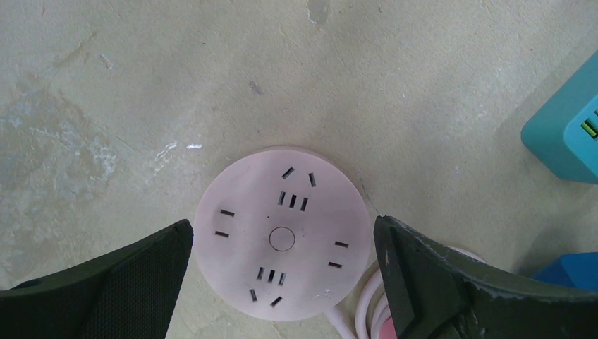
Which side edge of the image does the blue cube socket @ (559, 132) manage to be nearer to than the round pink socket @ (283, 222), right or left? right
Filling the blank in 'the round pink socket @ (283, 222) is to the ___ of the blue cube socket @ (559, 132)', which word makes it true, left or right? left
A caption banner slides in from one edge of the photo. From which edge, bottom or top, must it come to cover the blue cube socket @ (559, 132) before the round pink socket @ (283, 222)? top
